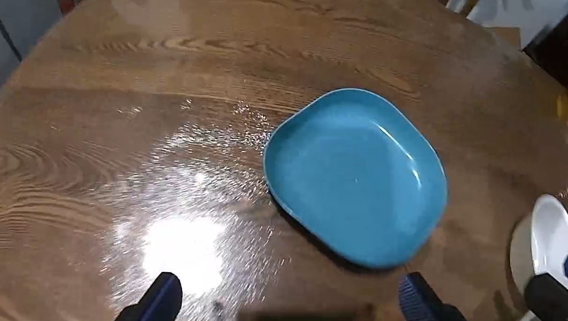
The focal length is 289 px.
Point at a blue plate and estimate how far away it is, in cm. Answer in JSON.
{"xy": [355, 177], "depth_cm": 22.4}
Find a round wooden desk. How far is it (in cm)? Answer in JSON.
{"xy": [199, 42], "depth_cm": 24.5}
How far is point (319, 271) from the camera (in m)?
0.197
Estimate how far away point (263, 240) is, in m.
0.197
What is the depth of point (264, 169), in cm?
19.2
